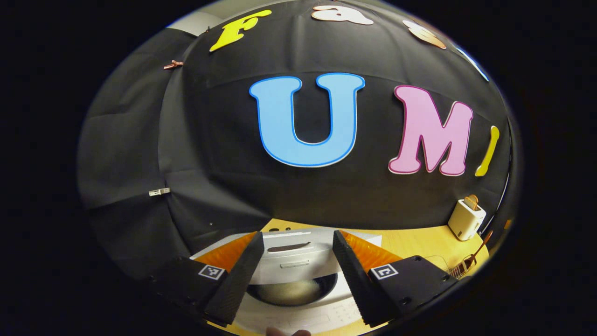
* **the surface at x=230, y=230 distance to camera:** 66.2 cm
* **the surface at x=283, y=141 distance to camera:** 44.4 cm
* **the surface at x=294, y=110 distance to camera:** 40.1 cm
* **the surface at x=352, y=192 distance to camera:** 46.3 cm
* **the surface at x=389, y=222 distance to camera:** 48.4 cm
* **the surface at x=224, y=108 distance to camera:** 44.7 cm
